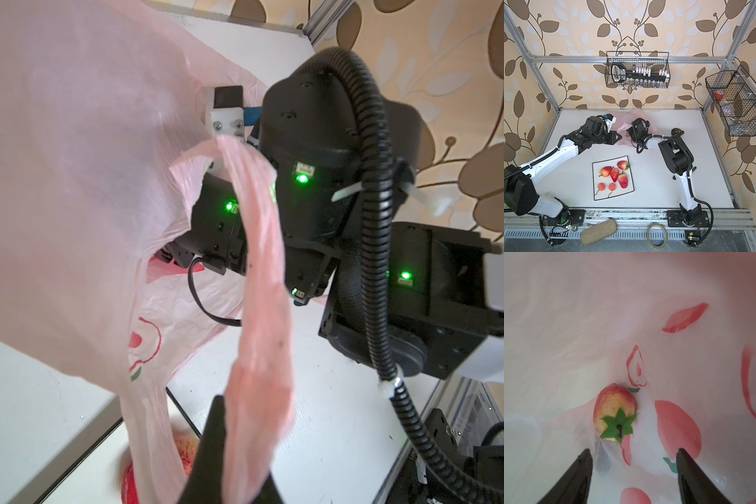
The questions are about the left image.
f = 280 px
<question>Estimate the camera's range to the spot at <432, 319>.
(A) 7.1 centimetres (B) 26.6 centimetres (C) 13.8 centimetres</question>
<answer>C</answer>
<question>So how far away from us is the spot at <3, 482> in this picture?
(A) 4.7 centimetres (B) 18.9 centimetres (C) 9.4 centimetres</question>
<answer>B</answer>
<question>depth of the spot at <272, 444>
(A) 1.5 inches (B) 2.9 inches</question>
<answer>B</answer>
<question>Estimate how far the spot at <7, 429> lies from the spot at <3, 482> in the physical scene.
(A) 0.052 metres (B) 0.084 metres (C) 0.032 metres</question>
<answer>C</answer>
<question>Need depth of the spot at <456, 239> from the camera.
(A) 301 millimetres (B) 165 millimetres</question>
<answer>B</answer>
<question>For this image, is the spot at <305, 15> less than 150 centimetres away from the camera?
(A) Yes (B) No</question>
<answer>A</answer>
